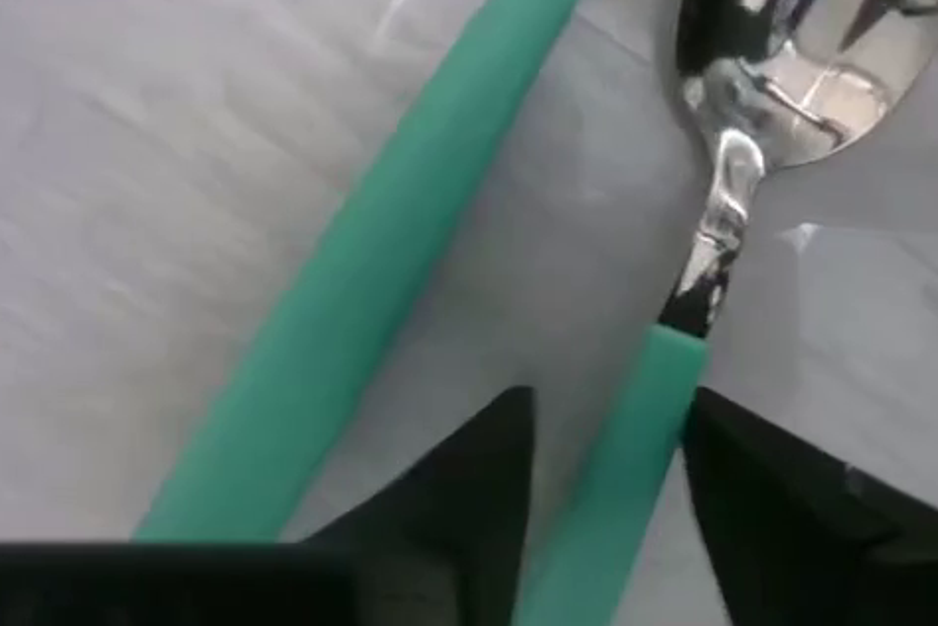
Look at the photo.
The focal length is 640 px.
Per the end effector's camera, does it need to go up or down to point at the teal-green handle near (581,571)?
Options: down | up
=> down
For the teal-green handle near (581,571), what's the left/right correction for the gripper?
=> 0.2 inches left
